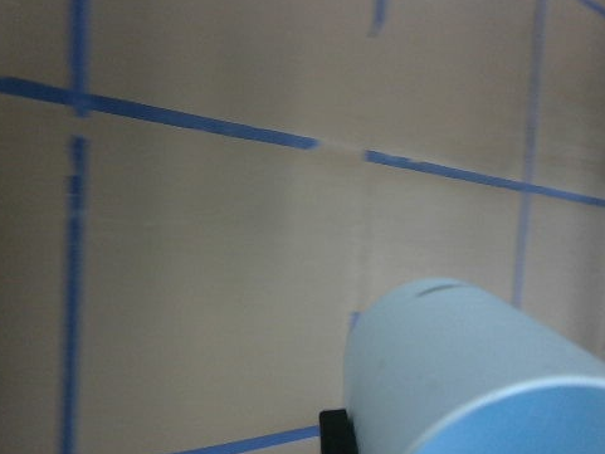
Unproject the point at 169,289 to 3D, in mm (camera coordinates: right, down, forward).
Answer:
(-103, 48, 449)

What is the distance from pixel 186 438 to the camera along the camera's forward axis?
47.2 centimetres

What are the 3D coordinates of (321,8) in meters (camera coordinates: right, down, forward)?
(0.017, -0.192, 0.516)

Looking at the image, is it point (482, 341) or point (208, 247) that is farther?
point (208, 247)

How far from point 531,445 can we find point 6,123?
0.330m

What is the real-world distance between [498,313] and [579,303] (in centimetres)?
68.4

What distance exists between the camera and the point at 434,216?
2.005ft

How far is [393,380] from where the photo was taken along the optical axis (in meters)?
0.148

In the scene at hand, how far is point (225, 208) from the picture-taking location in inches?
19.14

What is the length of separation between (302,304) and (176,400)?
140mm

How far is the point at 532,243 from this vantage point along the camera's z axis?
696 mm

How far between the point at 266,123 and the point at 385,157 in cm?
13.4

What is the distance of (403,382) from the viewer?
0.472ft

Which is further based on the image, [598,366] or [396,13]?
[396,13]

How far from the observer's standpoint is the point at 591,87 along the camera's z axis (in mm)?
746

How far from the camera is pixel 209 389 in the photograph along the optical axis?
0.489 metres

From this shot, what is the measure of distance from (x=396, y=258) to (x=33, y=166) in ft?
1.150

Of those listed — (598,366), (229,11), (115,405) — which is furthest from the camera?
(229,11)

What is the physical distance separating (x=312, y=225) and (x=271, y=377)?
144 millimetres

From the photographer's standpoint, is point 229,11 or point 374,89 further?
point 374,89

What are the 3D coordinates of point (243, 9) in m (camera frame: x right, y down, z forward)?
(-0.048, -0.177, 0.477)

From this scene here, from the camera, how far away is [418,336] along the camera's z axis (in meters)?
0.160

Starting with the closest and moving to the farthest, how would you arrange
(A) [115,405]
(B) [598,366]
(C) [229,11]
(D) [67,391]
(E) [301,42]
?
(B) [598,366]
(D) [67,391]
(A) [115,405]
(C) [229,11]
(E) [301,42]
